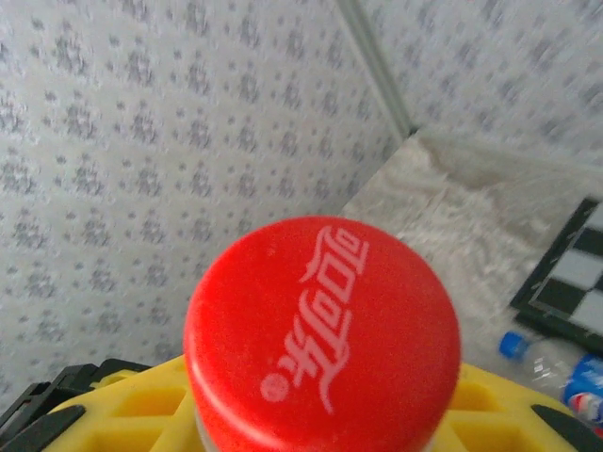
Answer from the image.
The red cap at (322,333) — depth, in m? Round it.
0.05m
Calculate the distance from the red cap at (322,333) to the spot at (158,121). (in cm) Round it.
60cm
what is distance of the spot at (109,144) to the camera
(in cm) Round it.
55cm
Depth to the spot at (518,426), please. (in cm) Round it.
6cm
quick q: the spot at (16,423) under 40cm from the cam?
yes
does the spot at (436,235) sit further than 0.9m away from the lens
no
